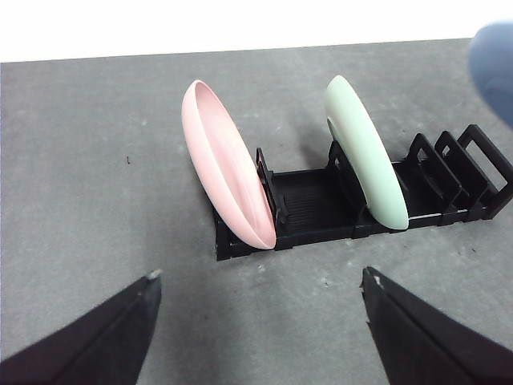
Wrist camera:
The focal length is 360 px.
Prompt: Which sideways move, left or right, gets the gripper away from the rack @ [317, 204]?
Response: Left

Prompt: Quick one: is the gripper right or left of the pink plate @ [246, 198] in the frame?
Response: Right

